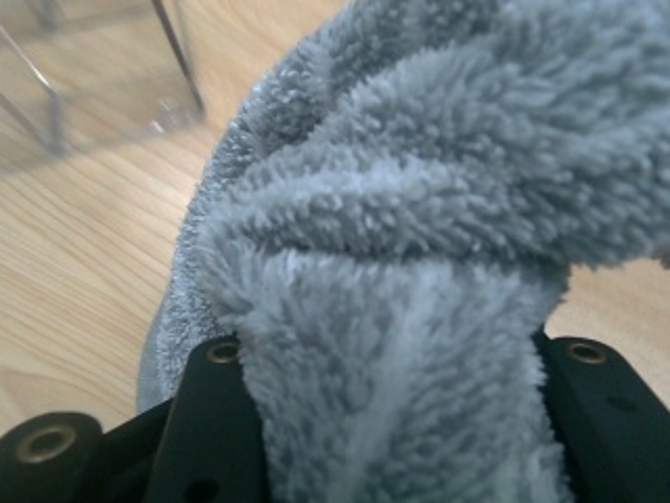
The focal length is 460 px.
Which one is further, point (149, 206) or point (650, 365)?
point (149, 206)

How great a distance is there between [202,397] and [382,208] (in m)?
0.038

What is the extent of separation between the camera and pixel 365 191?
64 millimetres

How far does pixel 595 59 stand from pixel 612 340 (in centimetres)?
17.3

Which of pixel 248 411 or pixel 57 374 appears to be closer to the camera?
pixel 248 411

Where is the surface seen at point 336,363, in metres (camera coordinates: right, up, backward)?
(0.000, -0.015, -0.062)

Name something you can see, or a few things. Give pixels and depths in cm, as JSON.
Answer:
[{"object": "organizer", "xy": [51, 103], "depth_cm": 25.4}, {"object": "cloth", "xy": [438, 210], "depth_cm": 6.1}]

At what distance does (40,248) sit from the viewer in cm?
21.8

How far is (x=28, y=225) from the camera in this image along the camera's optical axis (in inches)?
8.80

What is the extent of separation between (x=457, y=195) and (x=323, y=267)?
22 millimetres

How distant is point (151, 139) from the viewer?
242 mm

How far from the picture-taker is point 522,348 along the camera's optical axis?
6.4cm

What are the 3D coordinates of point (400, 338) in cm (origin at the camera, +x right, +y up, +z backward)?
(0.9, -1.1, -6.0)

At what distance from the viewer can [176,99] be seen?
25.2 cm

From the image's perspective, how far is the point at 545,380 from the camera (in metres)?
0.069

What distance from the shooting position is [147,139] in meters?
0.242

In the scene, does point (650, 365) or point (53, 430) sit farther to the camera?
point (650, 365)

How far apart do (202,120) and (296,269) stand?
0.662 feet
